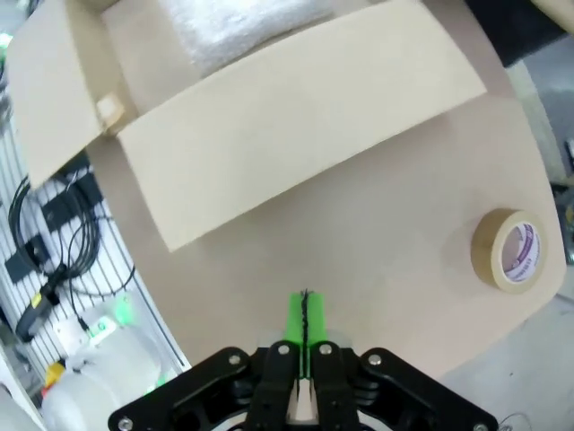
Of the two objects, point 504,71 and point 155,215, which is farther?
point 504,71

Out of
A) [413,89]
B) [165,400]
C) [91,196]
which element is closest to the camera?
[165,400]

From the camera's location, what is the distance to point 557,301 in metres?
1.292

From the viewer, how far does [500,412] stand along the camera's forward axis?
136.5 cm

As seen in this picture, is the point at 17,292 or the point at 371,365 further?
the point at 17,292

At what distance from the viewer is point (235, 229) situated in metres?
0.378

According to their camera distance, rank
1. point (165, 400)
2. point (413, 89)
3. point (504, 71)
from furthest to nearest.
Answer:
1. point (504, 71)
2. point (413, 89)
3. point (165, 400)

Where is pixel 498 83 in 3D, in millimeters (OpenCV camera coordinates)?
(305, -202, 361)

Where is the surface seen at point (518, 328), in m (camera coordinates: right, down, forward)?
(1.218, 0.550, 1.309)

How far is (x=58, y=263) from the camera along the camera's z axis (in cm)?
52.8

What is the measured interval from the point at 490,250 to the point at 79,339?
2.374 feet

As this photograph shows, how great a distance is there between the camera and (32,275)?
1.730 ft

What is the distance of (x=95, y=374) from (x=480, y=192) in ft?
1.983

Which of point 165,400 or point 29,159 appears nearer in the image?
point 165,400

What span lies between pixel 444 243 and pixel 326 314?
0.178 meters

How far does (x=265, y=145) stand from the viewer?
26.0 cm

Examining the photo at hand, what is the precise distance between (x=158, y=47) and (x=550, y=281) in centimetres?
68.4

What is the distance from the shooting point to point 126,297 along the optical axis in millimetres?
536

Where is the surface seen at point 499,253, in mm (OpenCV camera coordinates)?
(261, 37, 333)

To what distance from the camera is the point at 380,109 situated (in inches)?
9.99

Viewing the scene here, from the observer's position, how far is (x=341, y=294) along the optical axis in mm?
387

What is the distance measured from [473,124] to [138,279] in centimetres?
60.2

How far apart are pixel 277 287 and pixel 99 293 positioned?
388mm
